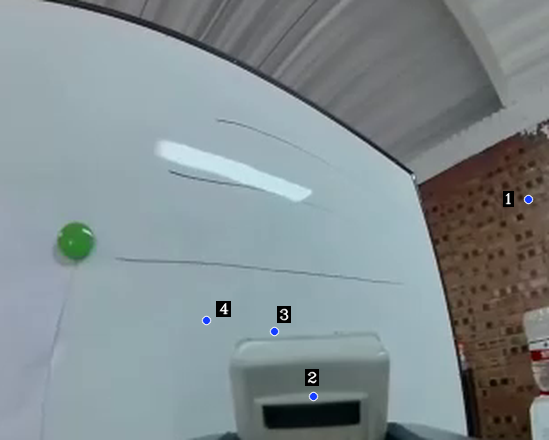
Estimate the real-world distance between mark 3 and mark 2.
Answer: A string stretched from mark 3 to mark 2 would measure 23.4 centimeters.
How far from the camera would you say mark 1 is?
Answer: The distance from the camera to mark 1 is 140.7 centimeters.
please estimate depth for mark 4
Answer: In camera coordinates, mark 4 has a depth of 25.6 centimeters.
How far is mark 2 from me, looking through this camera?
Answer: Along the camera's viewing axis, mark 2 is 6.8 centimeters out.
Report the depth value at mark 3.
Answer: Measured from the camera, mark 3 is 29.0 centimeters away.
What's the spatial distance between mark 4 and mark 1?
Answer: The direct distance between mark 4 and mark 1 works out to 211.2 centimeters.
